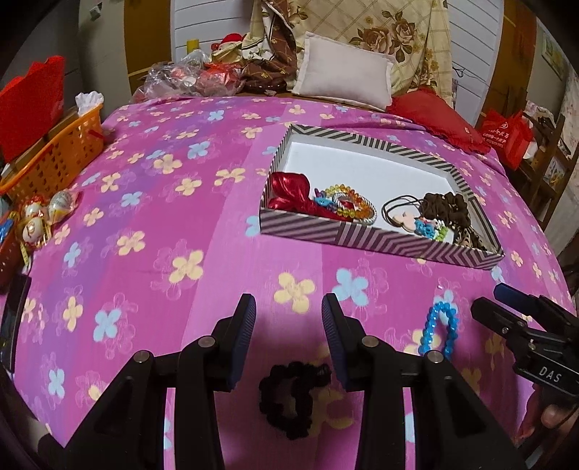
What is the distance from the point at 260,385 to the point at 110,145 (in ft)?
1.919

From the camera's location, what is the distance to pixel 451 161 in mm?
431

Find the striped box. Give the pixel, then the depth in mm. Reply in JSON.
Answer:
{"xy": [376, 242], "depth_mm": 213}

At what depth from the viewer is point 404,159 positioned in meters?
0.351

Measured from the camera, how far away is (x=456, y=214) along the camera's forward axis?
0.789 feet

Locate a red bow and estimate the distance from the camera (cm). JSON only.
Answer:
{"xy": [289, 191], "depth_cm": 24.0}

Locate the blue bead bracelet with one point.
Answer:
[439, 329]

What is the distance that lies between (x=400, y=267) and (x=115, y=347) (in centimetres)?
29.6

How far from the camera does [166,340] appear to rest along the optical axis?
0.154m

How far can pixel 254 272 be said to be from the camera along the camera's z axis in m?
0.204

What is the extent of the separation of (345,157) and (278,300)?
0.889 feet

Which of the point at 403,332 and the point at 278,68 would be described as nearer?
the point at 403,332

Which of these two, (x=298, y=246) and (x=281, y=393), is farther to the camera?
(x=298, y=246)

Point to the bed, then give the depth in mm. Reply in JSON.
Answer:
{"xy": [173, 202], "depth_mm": 257}

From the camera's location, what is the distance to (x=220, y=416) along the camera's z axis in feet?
0.398

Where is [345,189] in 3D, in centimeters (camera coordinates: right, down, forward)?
(6.9, -6.6, 26.4)

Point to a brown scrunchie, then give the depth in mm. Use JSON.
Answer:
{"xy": [447, 204], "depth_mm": 259}

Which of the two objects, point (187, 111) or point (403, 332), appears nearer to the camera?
point (403, 332)

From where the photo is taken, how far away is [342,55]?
0.666 m

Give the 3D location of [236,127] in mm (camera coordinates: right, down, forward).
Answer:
(-112, -241, 409)

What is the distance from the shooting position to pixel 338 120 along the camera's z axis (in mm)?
427

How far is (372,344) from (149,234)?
248 millimetres
